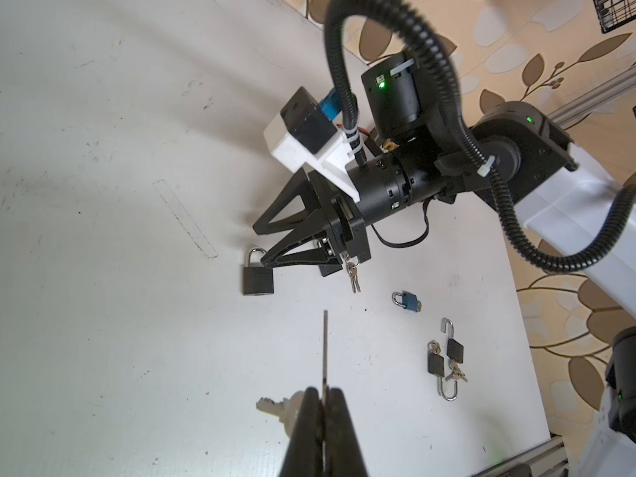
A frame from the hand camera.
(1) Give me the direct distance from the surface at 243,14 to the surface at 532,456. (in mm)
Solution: 897
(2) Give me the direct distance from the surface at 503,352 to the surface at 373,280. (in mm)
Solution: 388
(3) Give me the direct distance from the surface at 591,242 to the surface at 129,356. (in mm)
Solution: 359
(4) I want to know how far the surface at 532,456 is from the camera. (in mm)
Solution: 535
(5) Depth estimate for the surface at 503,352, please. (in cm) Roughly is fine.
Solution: 59
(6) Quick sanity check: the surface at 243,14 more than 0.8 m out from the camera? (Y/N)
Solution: N
